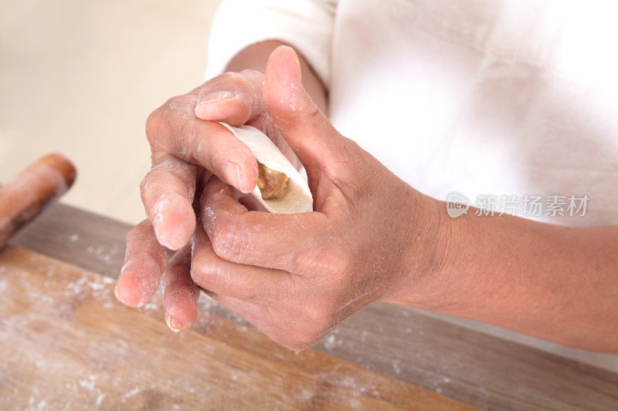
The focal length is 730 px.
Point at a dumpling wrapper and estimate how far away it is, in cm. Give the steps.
Pixel: (277, 164)
Edges: (243, 126), (303, 212)
Span in the image = sqrt((303 - 243)^2 + (212 - 126)^2) = 105 px
Real span: about 5.2 cm
Depth = focal length * real span / span in the image = 730 * 5.2 / 105 = 36.2 cm
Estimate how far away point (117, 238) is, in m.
0.52
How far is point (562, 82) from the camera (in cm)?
43.4
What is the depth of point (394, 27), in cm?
48.9
